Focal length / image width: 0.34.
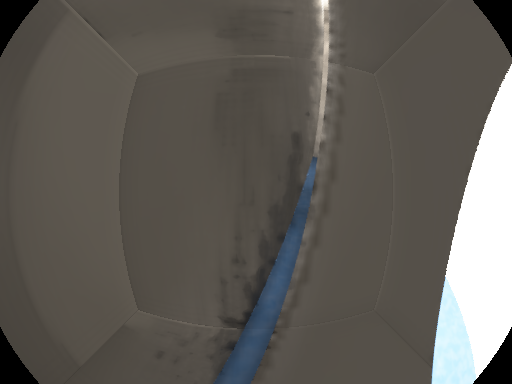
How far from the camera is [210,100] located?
93mm

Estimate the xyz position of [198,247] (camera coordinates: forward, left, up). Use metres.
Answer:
(0.117, 0.041, -0.040)

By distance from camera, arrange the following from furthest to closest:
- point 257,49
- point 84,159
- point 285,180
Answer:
point 285,180 → point 257,49 → point 84,159

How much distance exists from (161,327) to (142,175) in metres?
0.103

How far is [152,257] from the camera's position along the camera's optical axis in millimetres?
75

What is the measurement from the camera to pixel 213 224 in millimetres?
132

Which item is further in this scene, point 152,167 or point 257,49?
point 257,49

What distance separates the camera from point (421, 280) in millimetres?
11

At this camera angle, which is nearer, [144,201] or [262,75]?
[144,201]

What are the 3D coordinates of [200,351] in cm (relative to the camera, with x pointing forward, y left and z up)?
(14.3, 6.9, -19.7)

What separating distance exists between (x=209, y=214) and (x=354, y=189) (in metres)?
0.099

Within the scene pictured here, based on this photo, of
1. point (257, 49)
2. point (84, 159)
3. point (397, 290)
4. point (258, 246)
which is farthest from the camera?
point (258, 246)

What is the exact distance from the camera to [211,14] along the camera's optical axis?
0.062m

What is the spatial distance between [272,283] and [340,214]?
1.898 feet

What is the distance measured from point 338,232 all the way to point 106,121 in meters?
0.096

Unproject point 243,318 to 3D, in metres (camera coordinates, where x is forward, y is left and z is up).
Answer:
(0.338, 0.030, -0.301)

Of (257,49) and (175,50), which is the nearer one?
(175,50)

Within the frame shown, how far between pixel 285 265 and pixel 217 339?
481 mm

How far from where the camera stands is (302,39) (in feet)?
1.019

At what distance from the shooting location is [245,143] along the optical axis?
15.6cm

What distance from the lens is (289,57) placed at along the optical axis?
0.764ft

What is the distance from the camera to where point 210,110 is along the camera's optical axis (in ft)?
0.314

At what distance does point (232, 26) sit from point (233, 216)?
163mm
